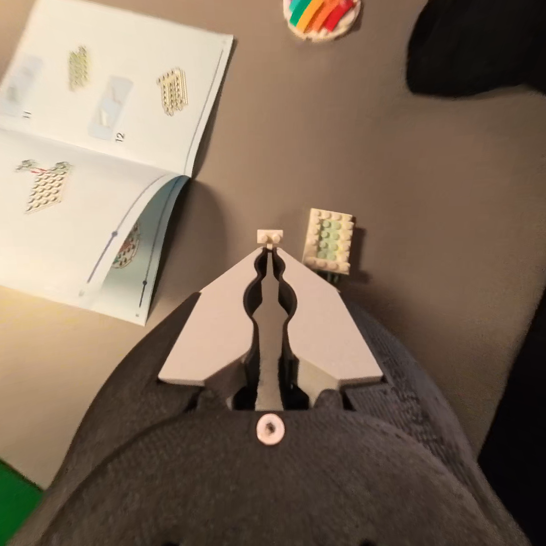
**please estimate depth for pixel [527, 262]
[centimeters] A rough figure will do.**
18 cm or so.

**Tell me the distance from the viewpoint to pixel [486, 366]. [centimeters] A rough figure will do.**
I'd say 17 cm.

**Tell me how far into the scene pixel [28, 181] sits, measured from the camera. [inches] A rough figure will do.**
I'd say 5 in.

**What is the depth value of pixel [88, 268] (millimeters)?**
Somewhere near 123 mm.

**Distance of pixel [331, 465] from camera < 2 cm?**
No

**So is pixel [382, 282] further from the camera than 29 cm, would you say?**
No

